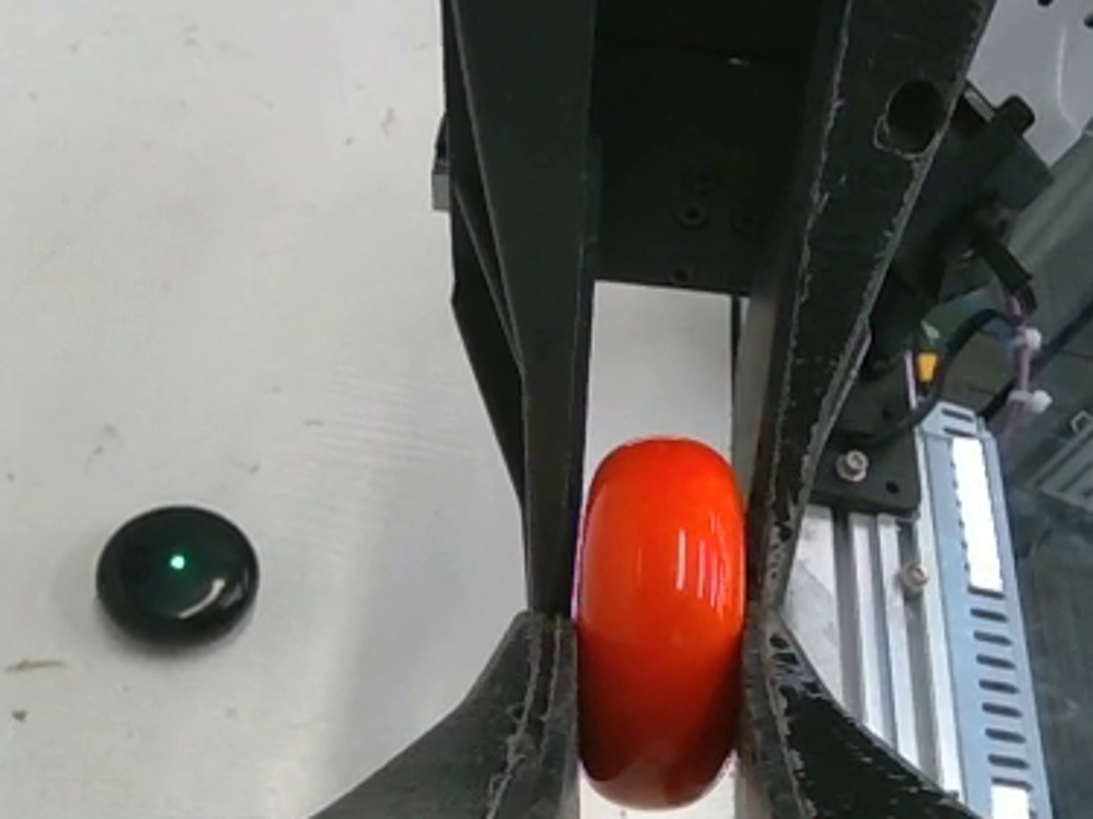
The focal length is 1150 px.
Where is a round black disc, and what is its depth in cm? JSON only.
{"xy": [176, 575], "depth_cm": 36.1}
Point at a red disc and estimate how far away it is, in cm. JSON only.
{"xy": [660, 540], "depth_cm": 13.4}
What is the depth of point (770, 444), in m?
0.156
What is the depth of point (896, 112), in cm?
15.0
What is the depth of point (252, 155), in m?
0.489
